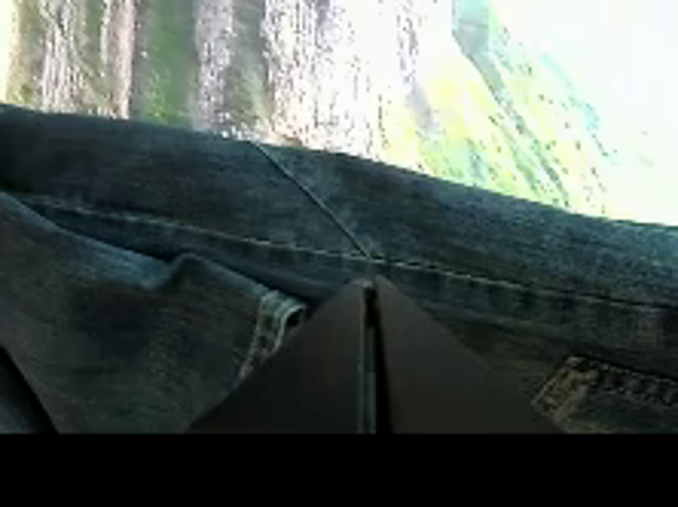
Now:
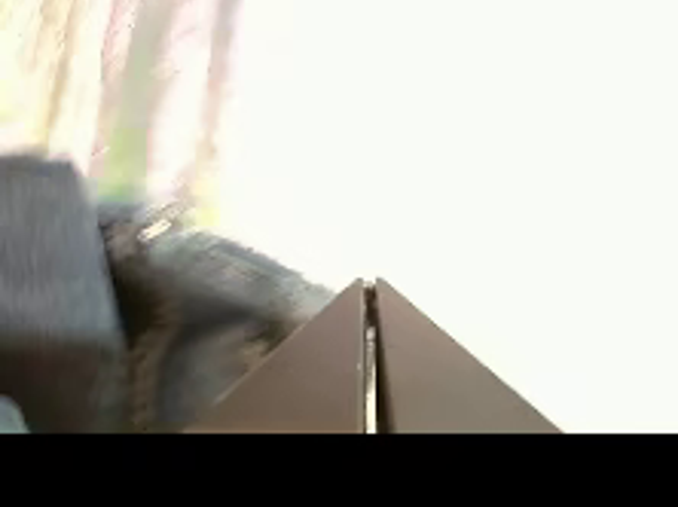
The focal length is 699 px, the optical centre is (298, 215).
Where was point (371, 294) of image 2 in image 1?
on the gripper
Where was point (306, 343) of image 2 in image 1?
on the gripper
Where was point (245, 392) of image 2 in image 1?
on the gripper
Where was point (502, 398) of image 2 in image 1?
on the gripper
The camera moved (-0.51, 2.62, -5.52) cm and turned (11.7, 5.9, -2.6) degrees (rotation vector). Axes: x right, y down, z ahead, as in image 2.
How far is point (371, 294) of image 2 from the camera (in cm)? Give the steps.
Match in image 1: it moves with the camera, so can't triangulate
Depth by eye ≈ 15.3 cm
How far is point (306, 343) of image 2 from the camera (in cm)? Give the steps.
Match in image 1: it moves with the camera, so can't triangulate
Depth by eye ≈ 12.6 cm
